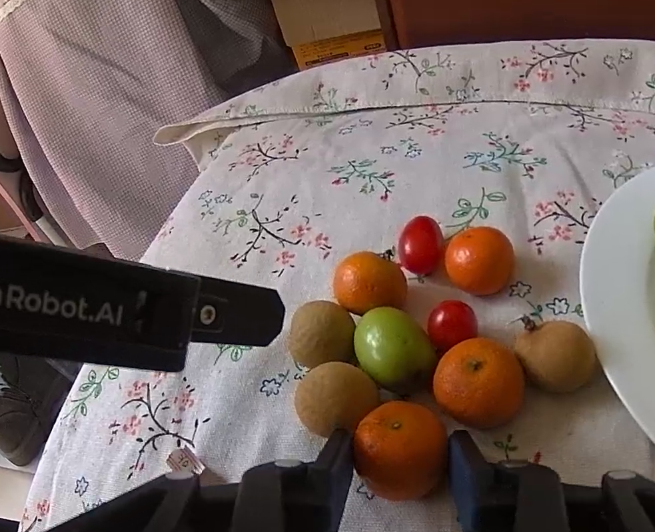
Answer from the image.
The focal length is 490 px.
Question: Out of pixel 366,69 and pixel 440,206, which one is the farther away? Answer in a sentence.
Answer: Pixel 366,69 is further away.

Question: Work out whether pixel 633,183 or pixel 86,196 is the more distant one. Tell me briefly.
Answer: Looks like pixel 86,196.

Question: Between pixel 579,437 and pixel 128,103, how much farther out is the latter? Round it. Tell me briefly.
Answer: Estimated 36 cm.

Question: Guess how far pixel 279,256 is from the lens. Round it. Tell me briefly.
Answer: About 26 cm.

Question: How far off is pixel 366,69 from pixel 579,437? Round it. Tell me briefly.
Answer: Just about 30 cm.

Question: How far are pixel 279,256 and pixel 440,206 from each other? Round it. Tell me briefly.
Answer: Estimated: 9 cm.

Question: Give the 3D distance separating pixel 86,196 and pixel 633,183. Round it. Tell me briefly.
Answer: Somewhere around 57 cm.

